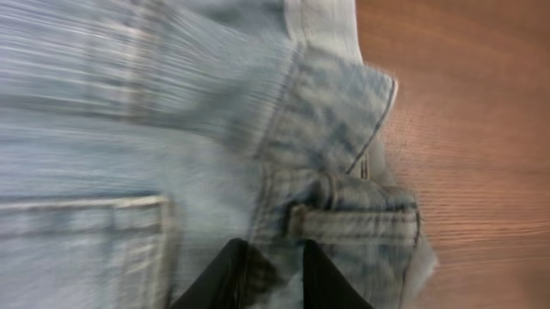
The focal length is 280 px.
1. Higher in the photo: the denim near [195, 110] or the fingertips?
The denim near [195, 110] is higher in the photo.
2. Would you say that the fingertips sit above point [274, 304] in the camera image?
Yes.
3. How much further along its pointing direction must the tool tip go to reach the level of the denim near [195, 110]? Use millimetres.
51 mm in the pointing direction.
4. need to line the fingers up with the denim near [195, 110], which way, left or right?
Going by the photo, left.
